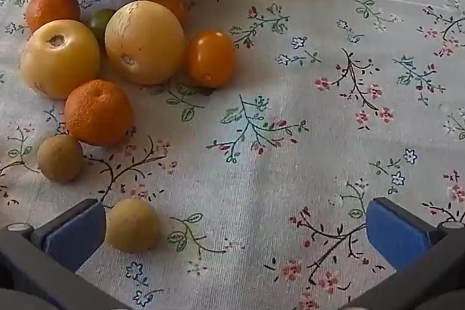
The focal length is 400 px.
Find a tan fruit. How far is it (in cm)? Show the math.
Position in the image: (144, 37)
Endpoints: (118, 10), (173, 73)
Span in pixels = sqrt((173 - 118)**2 + (73 - 10)**2) = 84 px
Actual span ~ 4.8 cm
Distance = focal length * actual span / span in pixels = 400 * 4.8 / 84 = 22.9 cm
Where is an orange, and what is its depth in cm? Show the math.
Position in the image: (99, 115)
Endpoints: (86, 82), (108, 145)
Span in pixels = sqrt((108 - 86)**2 + (145 - 82)**2) = 67 px
Actual span ~ 3.6 cm
Distance = focal length * actual span / span in pixels = 400 * 3.6 / 67 = 21.5 cm
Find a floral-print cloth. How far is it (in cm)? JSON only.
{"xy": [414, 64], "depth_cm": 26.5}
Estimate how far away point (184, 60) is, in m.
0.25
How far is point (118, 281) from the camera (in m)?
0.18
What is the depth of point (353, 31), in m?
0.28
